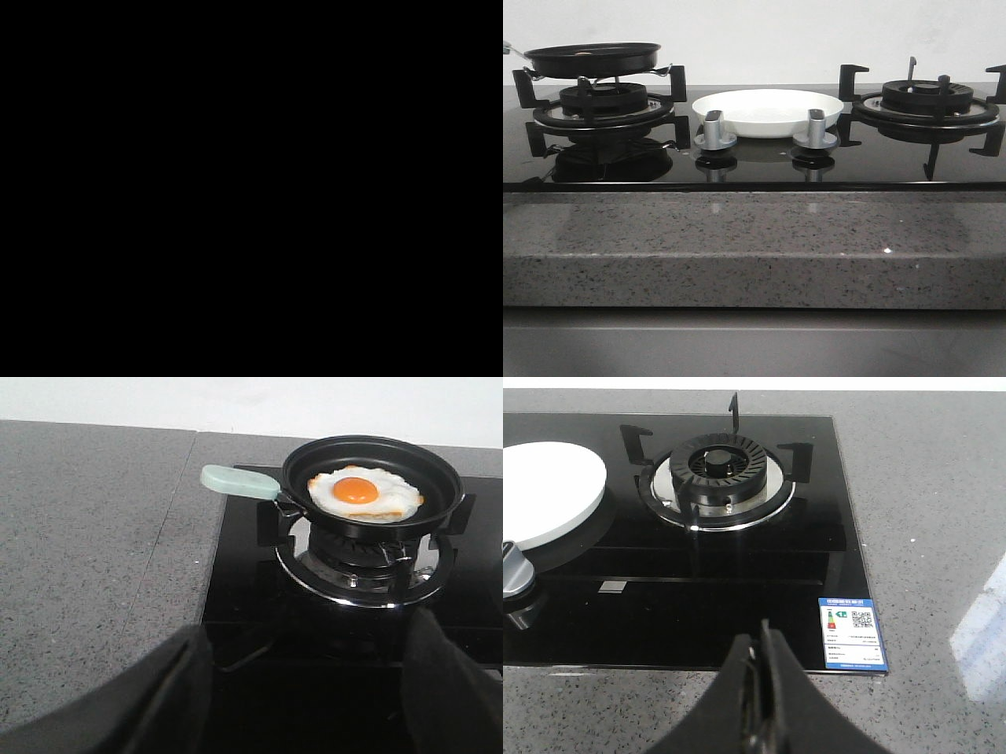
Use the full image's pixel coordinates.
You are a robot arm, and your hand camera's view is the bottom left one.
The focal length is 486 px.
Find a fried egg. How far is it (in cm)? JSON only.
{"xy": [362, 493], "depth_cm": 44.0}
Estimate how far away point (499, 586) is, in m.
0.468
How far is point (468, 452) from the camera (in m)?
0.707
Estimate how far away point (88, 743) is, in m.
0.068
